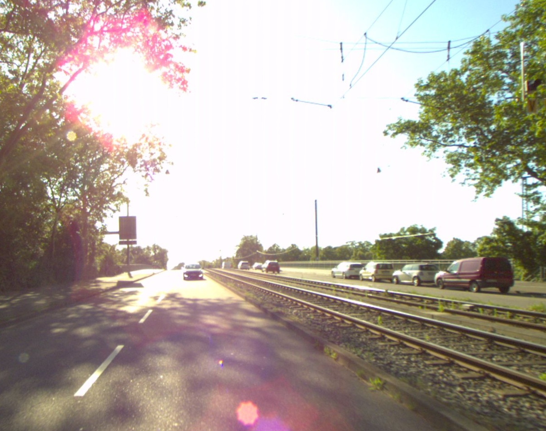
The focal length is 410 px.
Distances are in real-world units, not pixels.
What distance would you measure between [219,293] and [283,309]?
309 inches

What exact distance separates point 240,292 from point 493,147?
13463 millimetres

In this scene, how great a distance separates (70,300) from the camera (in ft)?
52.9

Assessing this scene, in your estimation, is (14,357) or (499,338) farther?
(499,338)

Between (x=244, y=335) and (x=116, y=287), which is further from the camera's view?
(x=116, y=287)

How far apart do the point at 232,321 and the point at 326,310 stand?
141 inches

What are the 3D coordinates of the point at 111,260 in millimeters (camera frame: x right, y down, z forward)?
(-19307, 5161, 45545)

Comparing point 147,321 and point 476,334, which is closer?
point 476,334

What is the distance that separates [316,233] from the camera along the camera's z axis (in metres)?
70.5

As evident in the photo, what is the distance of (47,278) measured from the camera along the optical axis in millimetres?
23515

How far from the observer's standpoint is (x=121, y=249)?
48.0m

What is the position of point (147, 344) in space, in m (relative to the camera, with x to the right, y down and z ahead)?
(-2.62, 2.63, 7.90)

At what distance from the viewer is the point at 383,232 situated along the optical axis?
55.9m

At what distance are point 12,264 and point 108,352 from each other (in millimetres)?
16318

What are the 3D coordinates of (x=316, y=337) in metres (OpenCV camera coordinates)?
(0.75, 2.39, 8.17)

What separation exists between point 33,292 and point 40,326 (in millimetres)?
10407

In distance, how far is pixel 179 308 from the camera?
556 inches

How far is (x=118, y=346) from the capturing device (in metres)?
7.66

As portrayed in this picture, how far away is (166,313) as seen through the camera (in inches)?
509

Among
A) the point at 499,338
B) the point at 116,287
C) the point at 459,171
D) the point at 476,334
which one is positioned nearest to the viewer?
the point at 499,338

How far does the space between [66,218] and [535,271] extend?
3379 cm

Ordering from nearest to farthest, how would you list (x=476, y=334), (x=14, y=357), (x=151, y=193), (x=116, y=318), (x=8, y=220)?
(x=14, y=357) → (x=476, y=334) → (x=116, y=318) → (x=8, y=220) → (x=151, y=193)

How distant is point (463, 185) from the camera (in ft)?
92.7
